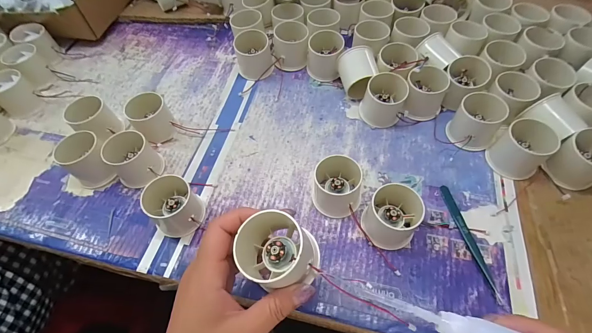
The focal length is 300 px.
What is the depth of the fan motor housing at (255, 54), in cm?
44.7
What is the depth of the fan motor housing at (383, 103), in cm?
39.9
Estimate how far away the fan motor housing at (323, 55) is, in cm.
44.5
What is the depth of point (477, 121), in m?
0.348
